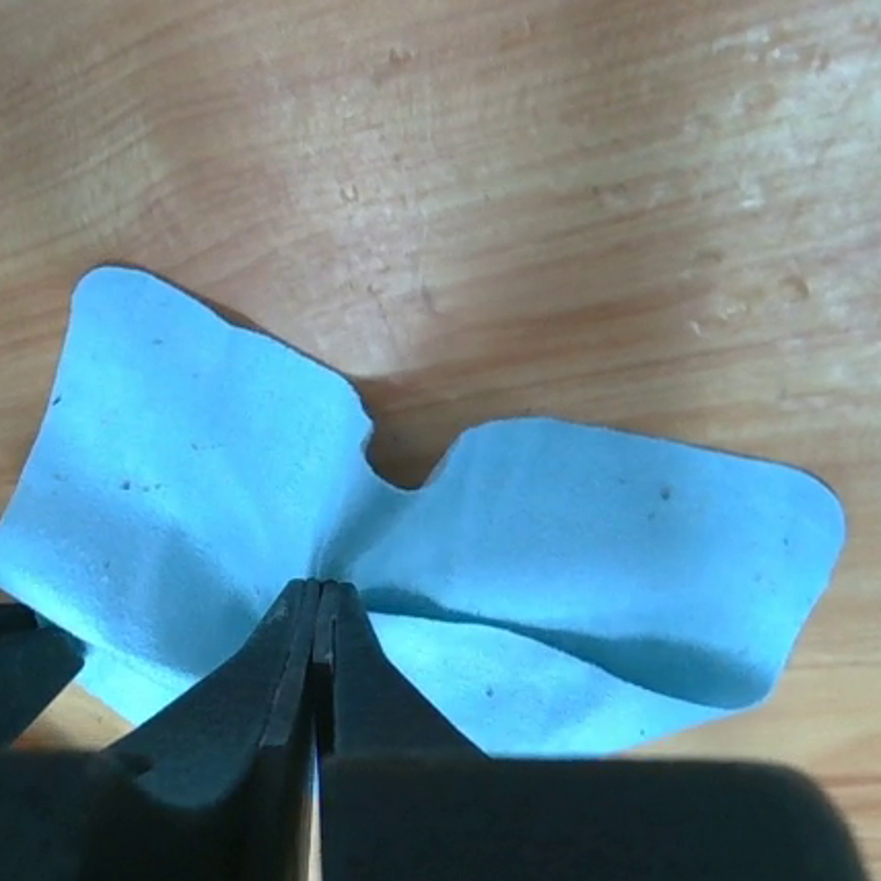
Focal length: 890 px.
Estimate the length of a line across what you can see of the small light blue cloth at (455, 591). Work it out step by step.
True size ~ 13.1 cm
Opposite edges: (27, 462), (770, 687)
Size in pixels = sqrt((770 - 27)**2 + (687 - 462)**2) = 776 px
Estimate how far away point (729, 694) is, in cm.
14.0
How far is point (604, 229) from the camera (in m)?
0.112
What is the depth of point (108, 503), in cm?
15.7
